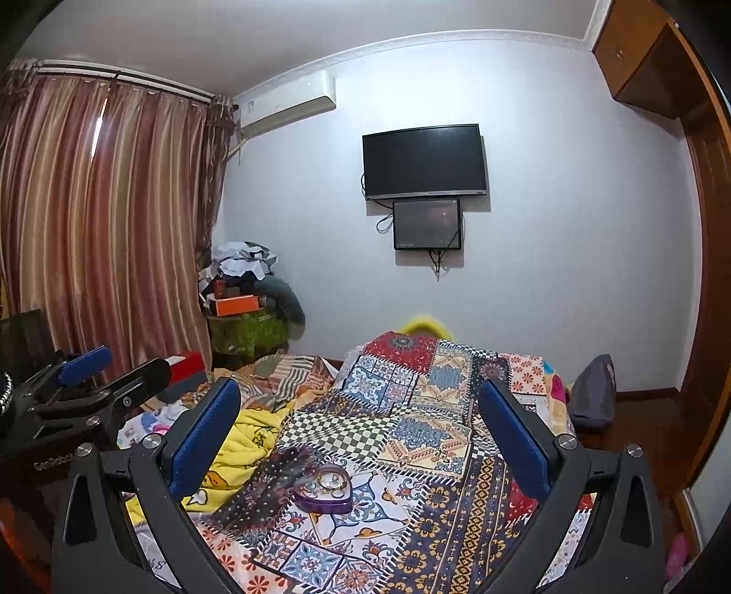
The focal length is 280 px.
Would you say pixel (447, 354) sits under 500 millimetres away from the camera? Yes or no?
no
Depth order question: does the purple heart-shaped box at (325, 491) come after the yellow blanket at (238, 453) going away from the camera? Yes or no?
no
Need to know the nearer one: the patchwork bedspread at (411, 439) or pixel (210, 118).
the patchwork bedspread at (411, 439)
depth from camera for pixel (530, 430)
77 millimetres
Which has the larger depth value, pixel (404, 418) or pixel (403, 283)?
pixel (403, 283)
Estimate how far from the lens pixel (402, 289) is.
1706 millimetres
